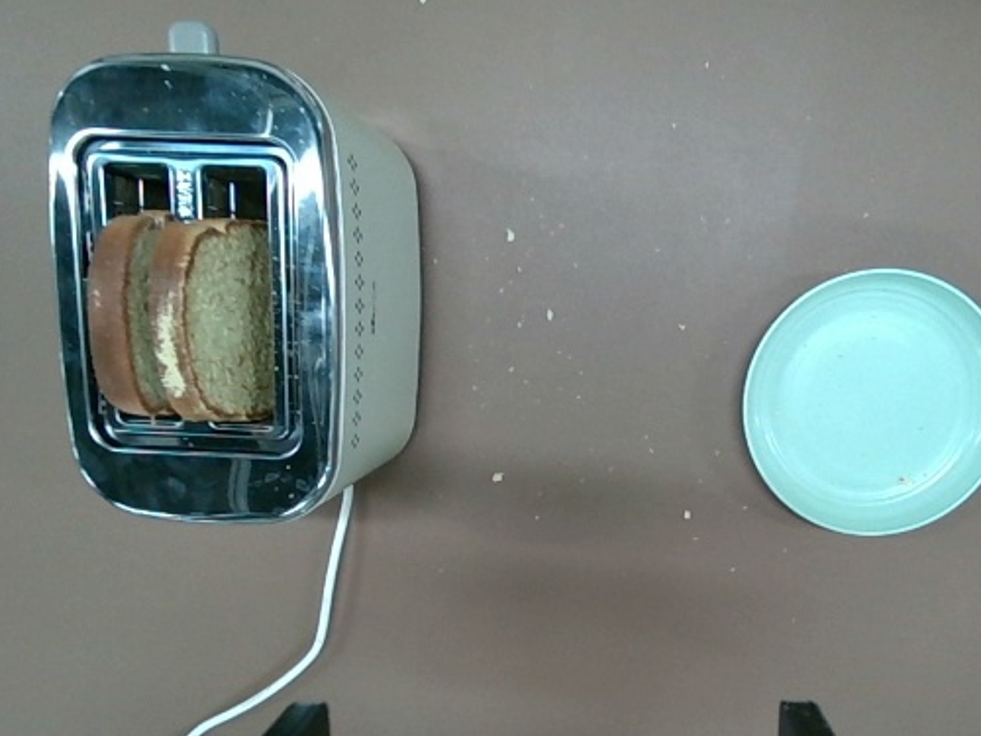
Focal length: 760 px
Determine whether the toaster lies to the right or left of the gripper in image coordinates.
left
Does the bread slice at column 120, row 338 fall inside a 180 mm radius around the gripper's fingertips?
No.
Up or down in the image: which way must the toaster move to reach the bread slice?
down
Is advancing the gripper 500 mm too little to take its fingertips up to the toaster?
No.
